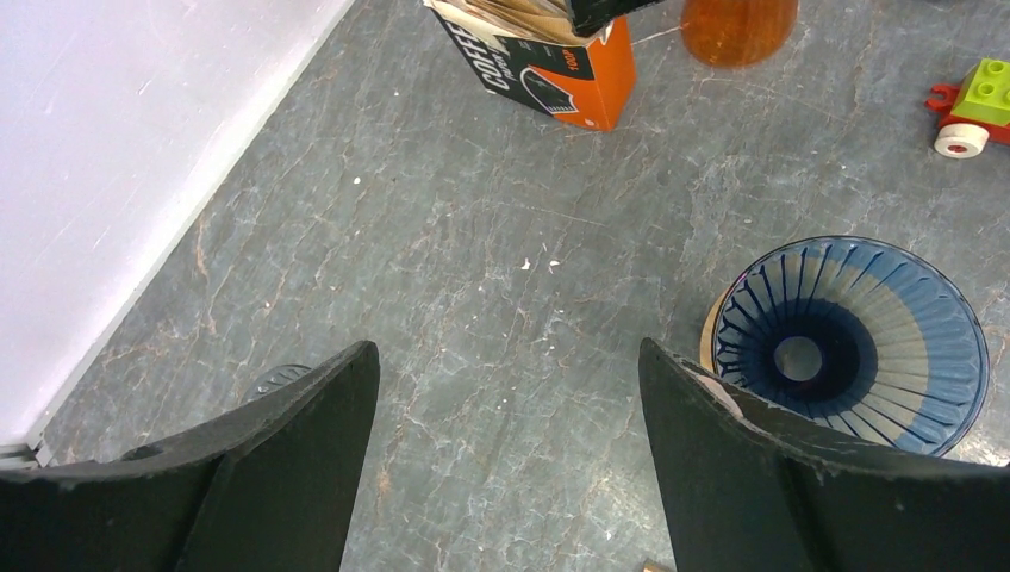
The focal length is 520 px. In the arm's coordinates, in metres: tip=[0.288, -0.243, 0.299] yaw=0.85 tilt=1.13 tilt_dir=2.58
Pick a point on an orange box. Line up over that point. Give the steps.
Orange box: pixel (569, 80)
Where the gripper would land: (618, 386)
Offset right in the picture ≈ -0.015 m
Offset up in the picture ≈ 0.223 m
Picture right, in the arm's axes = (cos(yaw), sin(yaw)) = (cos(0.85), sin(0.85)) = (0.660, 0.751)
Picture up, in the arm's axes = (-sin(yaw), cos(yaw)) = (-0.751, 0.660)
Move = offset right · picture right + offset up · picture up = -0.015 · (0.660, 0.751) + 0.223 · (-0.751, 0.660) = (-0.177, 0.136) m
New position = tip + move = (0.288, -0.243) + (-0.177, 0.136) = (0.111, -0.107) m
Length of the move = √((-0.177)² + 0.136²) = 0.223 m
Lined up to begin with (within 0.02 m)? 0.223 ≥ 0.02, so no
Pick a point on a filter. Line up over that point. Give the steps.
Filter: pixel (847, 339)
Where the gripper would land: (618, 386)
Offset right in the picture ≈ 0.127 m
Offset up in the picture ≈ 0.016 m
Picture right, in the arm's axes = (cos(yaw), sin(yaw)) = (cos(0.85), sin(0.85)) = (0.660, 0.751)
Picture up, in the arm's axes = (-sin(yaw), cos(yaw)) = (-0.751, 0.660)
Move = offset right · picture right + offset up · picture up = 0.127 · (0.660, 0.751) + 0.016 · (-0.751, 0.660) = (0.072, 0.106) m
New position = tip + move = (0.288, -0.243) + (0.072, 0.106) = (0.360, -0.137) m
Length of the move = √(0.072² + 0.106²) = 0.128 m
Lined up to begin with (within 0.02 m)? 0.128 ≥ 0.02, so no
